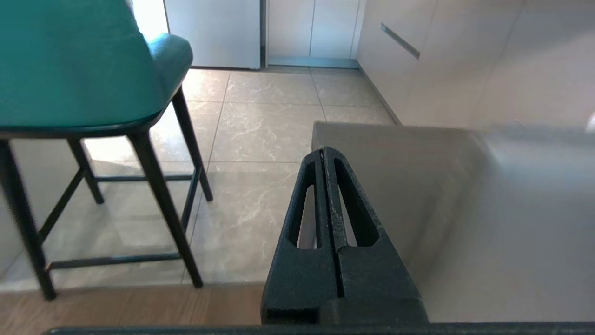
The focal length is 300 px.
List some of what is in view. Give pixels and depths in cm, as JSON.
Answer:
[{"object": "dark grey stool", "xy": [81, 74], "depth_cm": 46.7}]

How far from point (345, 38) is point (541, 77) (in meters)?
1.701

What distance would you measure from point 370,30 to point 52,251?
82.84 inches

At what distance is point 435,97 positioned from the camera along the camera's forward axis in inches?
50.67

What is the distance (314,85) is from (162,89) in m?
1.671

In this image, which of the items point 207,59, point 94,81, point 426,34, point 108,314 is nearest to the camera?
point 94,81

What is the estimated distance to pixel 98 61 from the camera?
46.1 centimetres

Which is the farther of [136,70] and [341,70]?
[341,70]

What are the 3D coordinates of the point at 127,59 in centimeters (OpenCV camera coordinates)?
(-28.4, -17.8, 48.5)

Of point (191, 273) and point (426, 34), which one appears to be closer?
point (191, 273)

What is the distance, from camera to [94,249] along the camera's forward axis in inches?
38.21

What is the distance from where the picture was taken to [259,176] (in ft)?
4.382

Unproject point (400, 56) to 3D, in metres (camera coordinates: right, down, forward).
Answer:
(0.544, -0.608, 1.623)

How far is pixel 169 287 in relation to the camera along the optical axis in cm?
89.7

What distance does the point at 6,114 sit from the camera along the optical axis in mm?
493

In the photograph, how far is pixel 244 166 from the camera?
1.380 m

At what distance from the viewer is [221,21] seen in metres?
2.060

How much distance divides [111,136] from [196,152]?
440 mm
